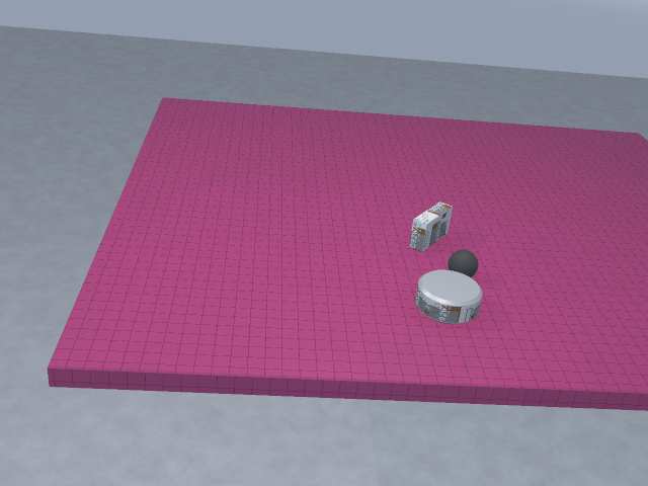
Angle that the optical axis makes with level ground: 29°
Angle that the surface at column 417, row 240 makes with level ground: 89°
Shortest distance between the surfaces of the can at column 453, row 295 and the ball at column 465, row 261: 2.3 centimeters
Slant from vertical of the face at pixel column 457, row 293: 90°
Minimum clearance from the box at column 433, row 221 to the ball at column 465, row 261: 5.8 centimeters
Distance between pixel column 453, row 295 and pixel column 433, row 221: 18.6 centimeters
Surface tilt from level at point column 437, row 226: 90°
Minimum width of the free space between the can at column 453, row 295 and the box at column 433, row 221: 10.2 centimeters
